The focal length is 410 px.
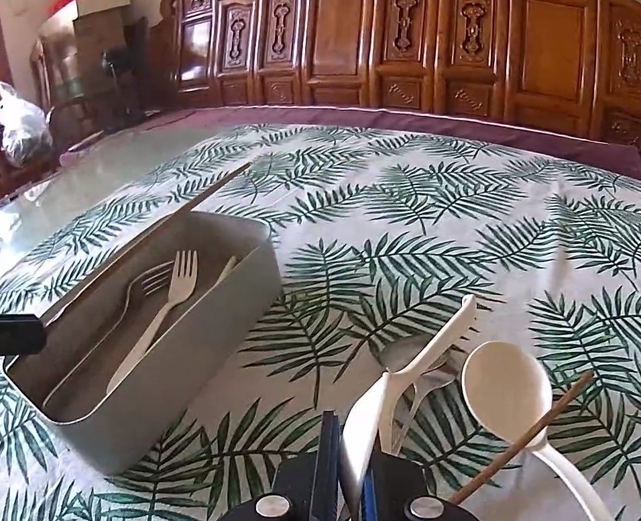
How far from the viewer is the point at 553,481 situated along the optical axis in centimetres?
16.8

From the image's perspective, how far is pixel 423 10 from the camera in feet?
3.670

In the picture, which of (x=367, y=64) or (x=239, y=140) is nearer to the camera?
(x=239, y=140)

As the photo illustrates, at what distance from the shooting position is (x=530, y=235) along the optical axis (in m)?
0.365

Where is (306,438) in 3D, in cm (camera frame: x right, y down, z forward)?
(-0.9, 9.8, 21.4)

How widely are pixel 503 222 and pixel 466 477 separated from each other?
0.278m

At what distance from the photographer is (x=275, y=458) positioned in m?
0.205

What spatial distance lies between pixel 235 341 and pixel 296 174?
1.011 ft

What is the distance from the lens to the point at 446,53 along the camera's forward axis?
1.130 metres

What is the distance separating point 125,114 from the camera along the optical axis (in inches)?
67.13

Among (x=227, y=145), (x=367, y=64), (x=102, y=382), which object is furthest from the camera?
(x=367, y=64)

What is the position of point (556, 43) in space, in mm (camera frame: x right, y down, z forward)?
(660, -666, 943)

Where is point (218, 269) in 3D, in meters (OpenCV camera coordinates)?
(-0.089, 0.007, 0.355)

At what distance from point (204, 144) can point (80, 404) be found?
1.905 ft

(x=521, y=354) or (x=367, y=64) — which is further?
(x=367, y=64)

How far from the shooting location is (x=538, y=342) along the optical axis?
0.251m

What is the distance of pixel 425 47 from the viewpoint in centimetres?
115.8

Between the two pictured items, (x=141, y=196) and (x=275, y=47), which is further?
(x=275, y=47)

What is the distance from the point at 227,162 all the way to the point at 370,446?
0.581m

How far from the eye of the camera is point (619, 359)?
227 millimetres

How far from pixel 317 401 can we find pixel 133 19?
2.267m

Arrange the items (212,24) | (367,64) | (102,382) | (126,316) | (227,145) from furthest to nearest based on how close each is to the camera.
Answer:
(212,24)
(367,64)
(227,145)
(126,316)
(102,382)

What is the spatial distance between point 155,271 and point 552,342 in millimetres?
321
